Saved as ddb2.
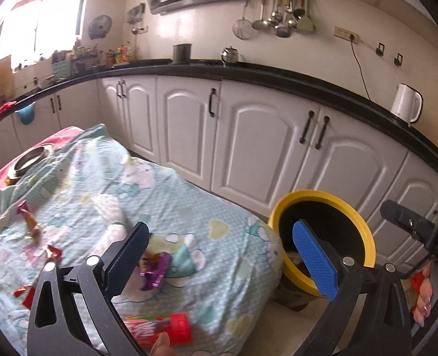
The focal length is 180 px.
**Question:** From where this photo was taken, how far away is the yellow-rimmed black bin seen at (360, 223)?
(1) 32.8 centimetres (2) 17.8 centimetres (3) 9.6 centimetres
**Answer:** 1

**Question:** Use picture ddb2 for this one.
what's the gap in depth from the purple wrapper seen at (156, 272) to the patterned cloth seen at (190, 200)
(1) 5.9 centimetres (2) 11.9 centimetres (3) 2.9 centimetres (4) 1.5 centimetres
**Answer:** 2

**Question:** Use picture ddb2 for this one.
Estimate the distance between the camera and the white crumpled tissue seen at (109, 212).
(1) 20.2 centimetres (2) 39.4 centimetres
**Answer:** 1

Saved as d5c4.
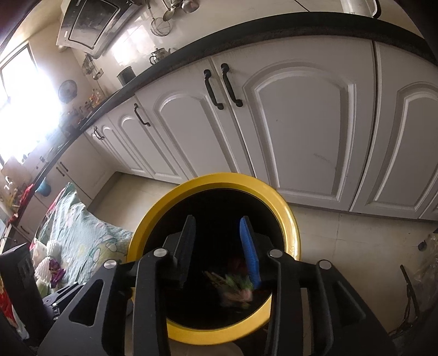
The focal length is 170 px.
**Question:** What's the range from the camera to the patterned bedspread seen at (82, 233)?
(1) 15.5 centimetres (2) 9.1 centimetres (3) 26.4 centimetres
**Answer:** 3

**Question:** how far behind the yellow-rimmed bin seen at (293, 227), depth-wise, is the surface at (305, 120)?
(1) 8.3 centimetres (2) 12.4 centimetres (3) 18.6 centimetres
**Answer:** 3

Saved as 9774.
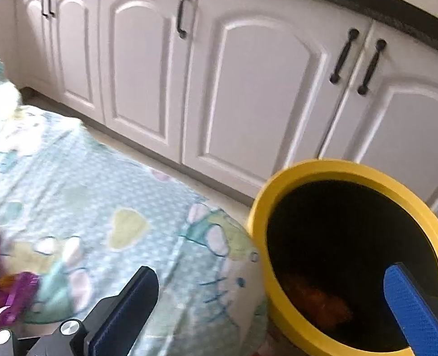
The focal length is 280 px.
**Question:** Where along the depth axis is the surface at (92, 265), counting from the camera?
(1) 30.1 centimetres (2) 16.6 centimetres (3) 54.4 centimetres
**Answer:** 2

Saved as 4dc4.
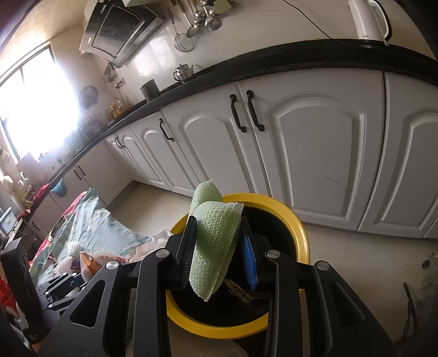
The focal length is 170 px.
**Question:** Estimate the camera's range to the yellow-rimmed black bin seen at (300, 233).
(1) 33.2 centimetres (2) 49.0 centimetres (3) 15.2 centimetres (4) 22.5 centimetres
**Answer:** 4

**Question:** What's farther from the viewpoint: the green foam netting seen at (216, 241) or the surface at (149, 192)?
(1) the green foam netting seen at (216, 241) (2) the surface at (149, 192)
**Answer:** 2

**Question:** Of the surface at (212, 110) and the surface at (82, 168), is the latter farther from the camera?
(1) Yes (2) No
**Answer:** 1

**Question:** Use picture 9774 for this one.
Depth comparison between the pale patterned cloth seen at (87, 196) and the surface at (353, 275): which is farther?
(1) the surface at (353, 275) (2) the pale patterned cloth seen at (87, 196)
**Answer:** 1

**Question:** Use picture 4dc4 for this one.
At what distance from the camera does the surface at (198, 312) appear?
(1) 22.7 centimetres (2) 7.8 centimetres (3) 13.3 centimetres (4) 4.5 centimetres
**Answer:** 1

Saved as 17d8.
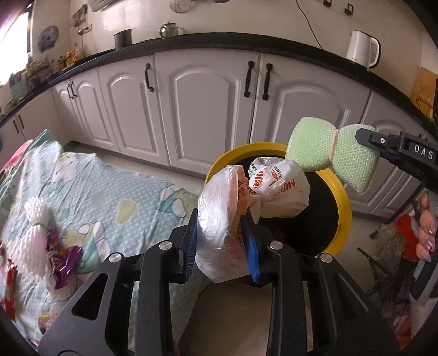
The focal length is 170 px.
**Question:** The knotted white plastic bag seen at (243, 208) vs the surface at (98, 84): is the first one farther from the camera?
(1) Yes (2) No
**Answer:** 2

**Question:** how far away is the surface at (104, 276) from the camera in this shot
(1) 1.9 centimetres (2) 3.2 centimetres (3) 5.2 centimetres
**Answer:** 3

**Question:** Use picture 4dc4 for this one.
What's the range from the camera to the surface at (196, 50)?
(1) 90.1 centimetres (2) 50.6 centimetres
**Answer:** 1

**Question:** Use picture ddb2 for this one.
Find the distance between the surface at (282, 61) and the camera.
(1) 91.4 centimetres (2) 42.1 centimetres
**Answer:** 1

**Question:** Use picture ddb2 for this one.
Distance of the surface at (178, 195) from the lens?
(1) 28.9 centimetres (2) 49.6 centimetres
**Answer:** 1

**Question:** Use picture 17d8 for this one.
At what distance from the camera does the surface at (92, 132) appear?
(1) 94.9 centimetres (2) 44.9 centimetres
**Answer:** 1

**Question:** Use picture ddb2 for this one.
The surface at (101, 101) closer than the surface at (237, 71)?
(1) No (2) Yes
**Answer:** 1

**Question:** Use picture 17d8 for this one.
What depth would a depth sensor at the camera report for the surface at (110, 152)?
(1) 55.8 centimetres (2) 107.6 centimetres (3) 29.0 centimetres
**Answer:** 2

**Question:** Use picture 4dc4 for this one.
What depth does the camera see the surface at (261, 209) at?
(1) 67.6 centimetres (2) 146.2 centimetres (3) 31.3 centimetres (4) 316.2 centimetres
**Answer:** 3

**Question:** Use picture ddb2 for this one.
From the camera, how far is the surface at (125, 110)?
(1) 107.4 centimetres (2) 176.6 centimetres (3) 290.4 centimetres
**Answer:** 1

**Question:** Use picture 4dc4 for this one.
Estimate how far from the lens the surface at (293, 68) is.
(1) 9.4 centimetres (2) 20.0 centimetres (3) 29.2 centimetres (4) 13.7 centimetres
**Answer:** 3

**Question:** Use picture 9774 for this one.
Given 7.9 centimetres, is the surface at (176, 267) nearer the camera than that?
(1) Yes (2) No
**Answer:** 2

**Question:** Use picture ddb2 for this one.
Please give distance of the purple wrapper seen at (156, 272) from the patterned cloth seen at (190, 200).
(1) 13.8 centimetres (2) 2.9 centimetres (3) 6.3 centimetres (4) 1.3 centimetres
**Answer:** 1

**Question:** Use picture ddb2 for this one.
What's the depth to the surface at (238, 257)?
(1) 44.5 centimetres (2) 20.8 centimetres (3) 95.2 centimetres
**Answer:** 2

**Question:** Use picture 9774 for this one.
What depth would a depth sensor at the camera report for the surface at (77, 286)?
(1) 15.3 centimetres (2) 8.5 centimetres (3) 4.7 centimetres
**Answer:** 1

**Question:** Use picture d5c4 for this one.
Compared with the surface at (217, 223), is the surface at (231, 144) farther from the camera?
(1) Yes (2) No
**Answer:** 1

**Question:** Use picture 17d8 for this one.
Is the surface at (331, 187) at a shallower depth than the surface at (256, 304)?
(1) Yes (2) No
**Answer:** 2

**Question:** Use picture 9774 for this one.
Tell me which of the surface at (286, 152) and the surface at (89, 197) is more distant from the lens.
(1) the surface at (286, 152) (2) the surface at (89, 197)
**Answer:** 1

